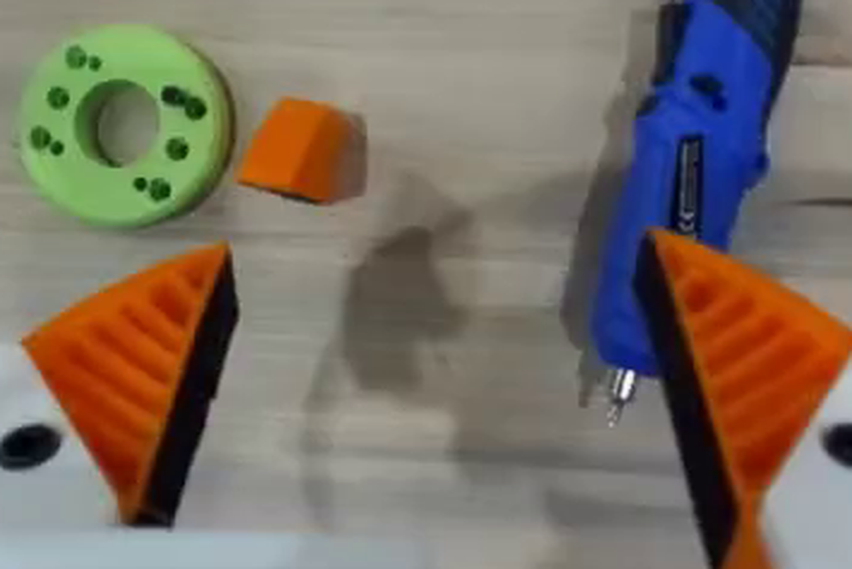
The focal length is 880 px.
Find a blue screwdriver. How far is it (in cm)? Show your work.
Location: (728, 30)
Edges: (634, 142), (765, 172)
Span in pixels = √((765 - 634)² + (172 - 142)²) = 134 px
Real span ≈ 5.4 cm
Distance from the camera = focal length · real span / span in pixels = 880 · 5.4 / 134 = 35.5 cm
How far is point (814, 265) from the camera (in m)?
0.376
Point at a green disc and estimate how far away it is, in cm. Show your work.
Location: (130, 193)
Edges: (52, 56), (196, 201)
Span in pixels = √((196 - 52)² + (201 - 56)²) = 204 px
Real span ≈ 8.9 cm
Distance from the camera = focal length · real span / span in pixels = 880 · 8.9 / 204 = 38.4 cm
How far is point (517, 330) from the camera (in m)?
0.383
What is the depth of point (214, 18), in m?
0.397
